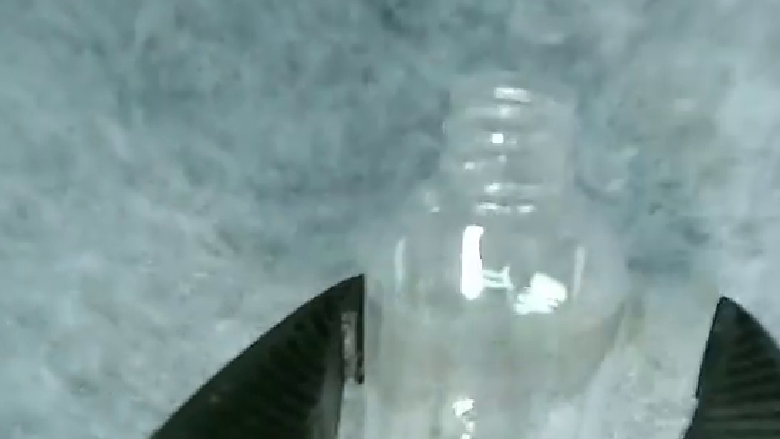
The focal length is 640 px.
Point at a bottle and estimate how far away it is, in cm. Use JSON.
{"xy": [496, 303], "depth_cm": 11.8}
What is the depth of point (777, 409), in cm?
8.7
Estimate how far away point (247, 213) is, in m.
0.122
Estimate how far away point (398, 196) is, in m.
0.118
